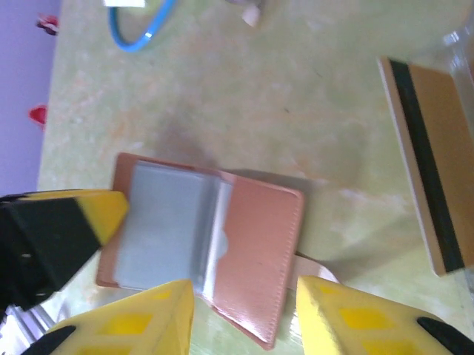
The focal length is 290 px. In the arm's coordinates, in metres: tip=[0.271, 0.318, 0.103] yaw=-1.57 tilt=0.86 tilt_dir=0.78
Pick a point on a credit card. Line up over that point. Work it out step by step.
Credit card: at (447, 140)
Where the gripper would land: (348, 256)
Error right in the picture ≈ 0.054 m
Error up in the picture ≈ 0.054 m
Picture right, in the arm's axes = (cos(yaw), sin(yaw)) = (cos(-1.57), sin(-1.57)) = (0.001, -1.000)
Picture up, in the arm's axes = (-sin(yaw), cos(yaw)) = (1.000, 0.001)
Move = error right × picture right + error up × picture up = 0.054 × (0.001, -1.000) + 0.054 × (1.000, 0.001) = (0.054, -0.054) m
New position = tip + move = (0.271, 0.318) + (0.054, -0.054) = (0.325, 0.264) m
Length of the move = √(0.054² + (-0.054)²) = 0.076 m
Lined up to begin with (within 0.02 m)? 0.076 ≥ 0.02, so no
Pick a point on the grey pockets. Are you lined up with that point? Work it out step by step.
Grey pockets: at (159, 222)
Where the gripper would land: (348, 256)
Error right in the picture ≈ -0.128 m
Error up in the picture ≈ 0.022 m
Picture right, in the arm's axes = (cos(yaw), sin(yaw)) = (cos(-1.57), sin(-1.57)) = (0.001, -1.000)
Picture up, in the arm's axes = (-sin(yaw), cos(yaw)) = (1.000, 0.001)
Move = error right × picture right + error up × picture up = -0.128 × (0.001, -1.000) + 0.022 × (1.000, 0.001) = (0.022, 0.128) m
New position = tip + move = (0.271, 0.318) + (0.022, 0.128) = (0.293, 0.446) m
Length of the move = √(0.022² + 0.128²) = 0.130 m
Lined up (within 0.02 m)? 0.130 ≥ 0.02, so no
